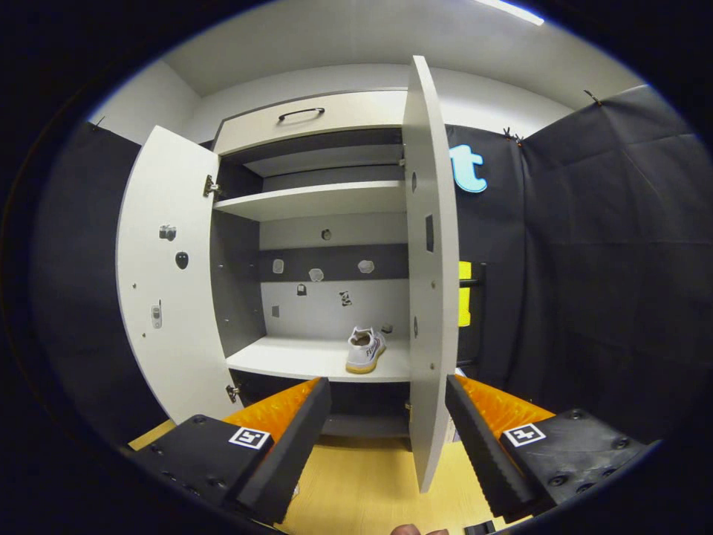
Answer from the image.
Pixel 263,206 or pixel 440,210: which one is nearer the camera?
Pixel 440,210 is closer to the camera.
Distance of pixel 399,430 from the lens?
Approximately 445 mm.
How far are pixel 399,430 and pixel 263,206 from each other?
~712 mm
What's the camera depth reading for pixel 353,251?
Roughly 752 mm from the viewpoint.
